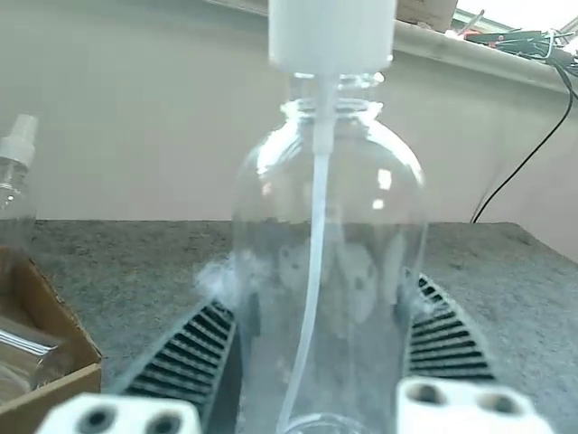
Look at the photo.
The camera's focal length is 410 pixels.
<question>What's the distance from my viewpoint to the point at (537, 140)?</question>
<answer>About 66.8 cm.</answer>
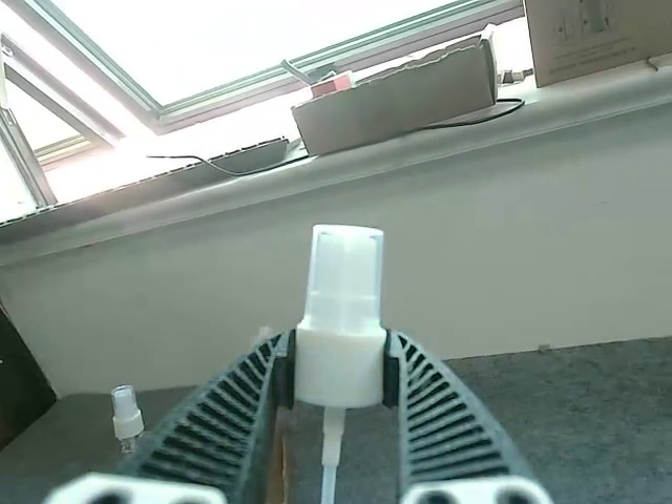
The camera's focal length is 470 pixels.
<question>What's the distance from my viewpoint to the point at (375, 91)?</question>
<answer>About 40.7 cm.</answer>
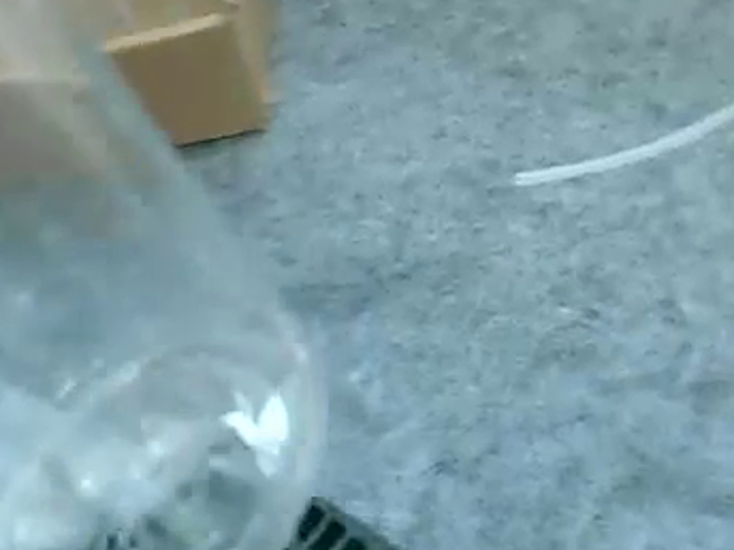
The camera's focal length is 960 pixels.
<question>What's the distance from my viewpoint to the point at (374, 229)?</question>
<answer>About 25.5 cm.</answer>
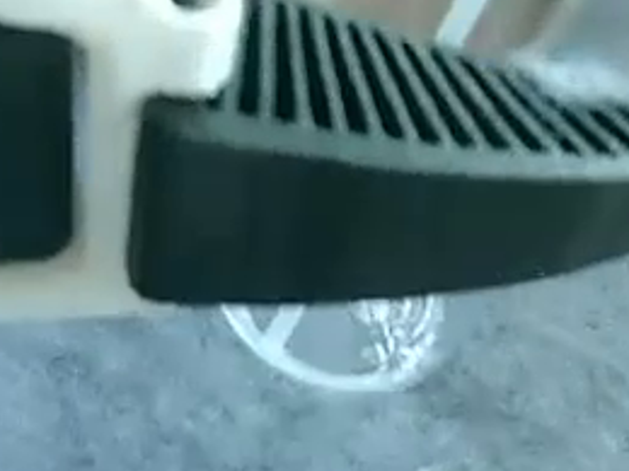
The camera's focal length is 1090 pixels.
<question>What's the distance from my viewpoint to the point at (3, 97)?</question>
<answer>About 9.4 cm.</answer>
